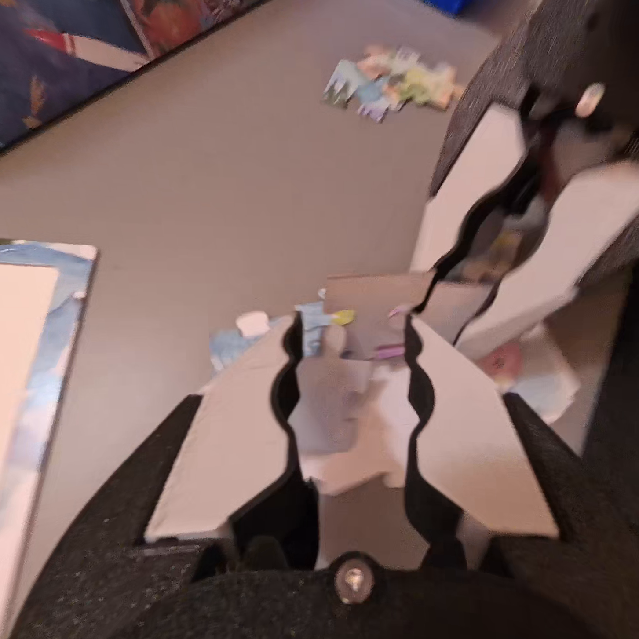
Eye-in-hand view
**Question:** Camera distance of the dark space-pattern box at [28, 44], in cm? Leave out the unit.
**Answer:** 22.7

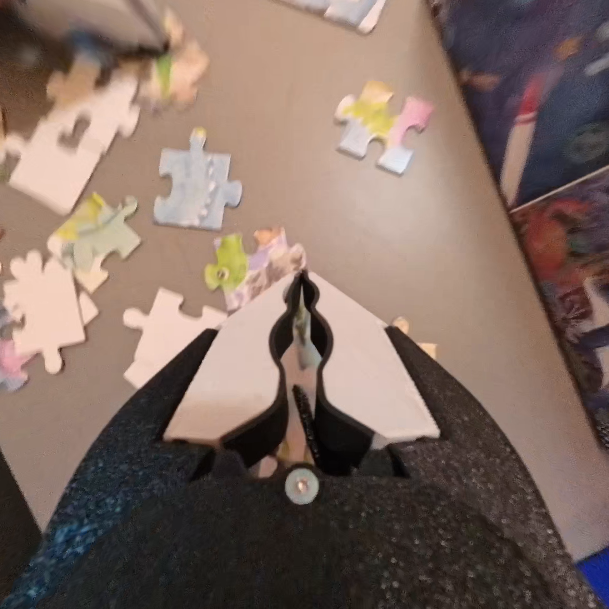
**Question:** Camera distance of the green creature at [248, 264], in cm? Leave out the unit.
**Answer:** 18.4

